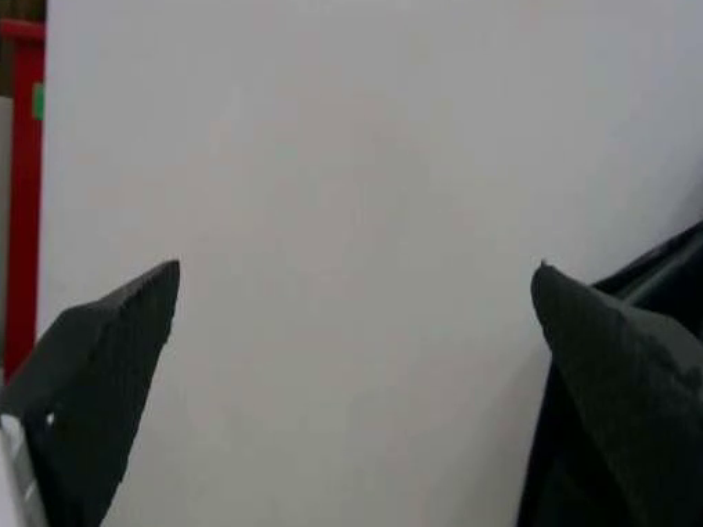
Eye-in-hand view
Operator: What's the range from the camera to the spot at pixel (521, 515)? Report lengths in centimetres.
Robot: 53.7 cm
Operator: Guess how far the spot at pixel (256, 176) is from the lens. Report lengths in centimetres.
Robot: 50.7 cm
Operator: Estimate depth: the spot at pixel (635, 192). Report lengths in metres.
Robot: 0.488 m
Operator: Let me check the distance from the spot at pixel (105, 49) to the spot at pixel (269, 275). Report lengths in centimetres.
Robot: 27.0 cm
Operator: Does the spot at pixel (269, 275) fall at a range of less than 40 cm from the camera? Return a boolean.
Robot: false
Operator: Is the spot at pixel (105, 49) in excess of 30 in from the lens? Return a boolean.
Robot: false
